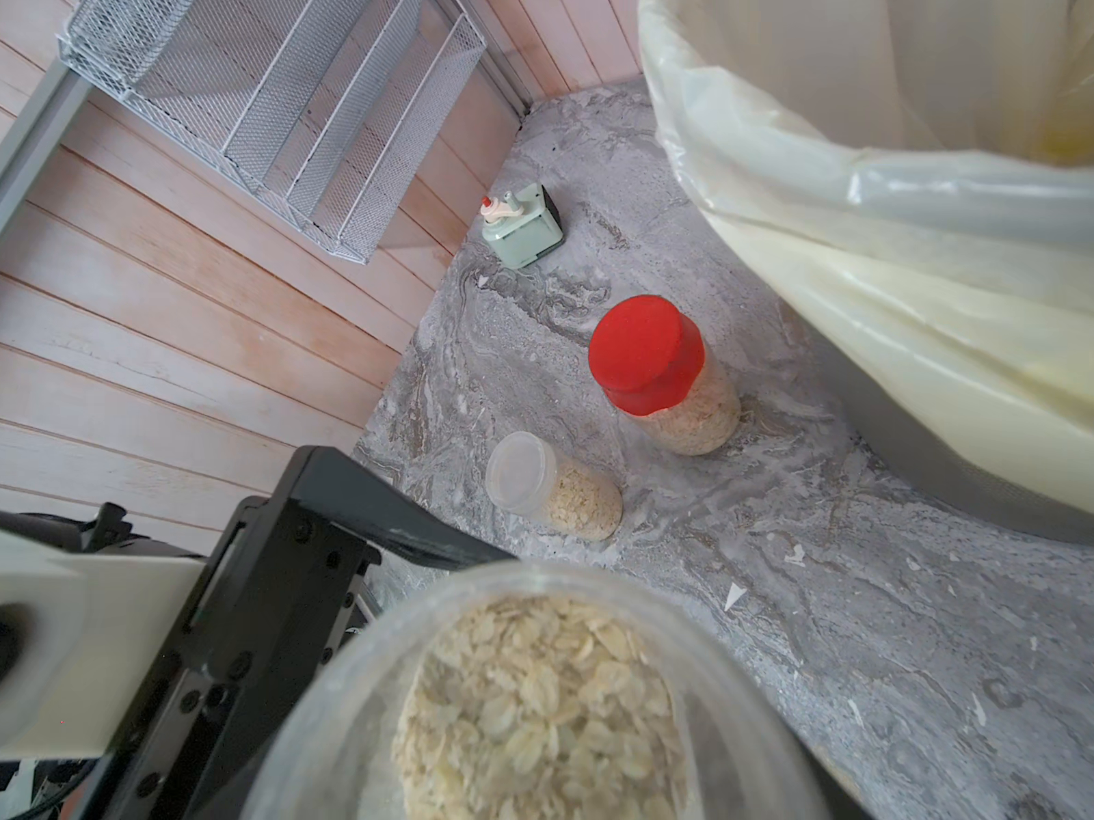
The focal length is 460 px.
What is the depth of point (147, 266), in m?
0.55
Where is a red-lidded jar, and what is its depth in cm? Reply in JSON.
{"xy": [657, 371], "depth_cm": 27.2}
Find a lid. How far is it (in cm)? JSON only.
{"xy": [520, 465], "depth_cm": 32.6}
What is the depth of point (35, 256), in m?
0.49
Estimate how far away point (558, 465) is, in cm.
32.9
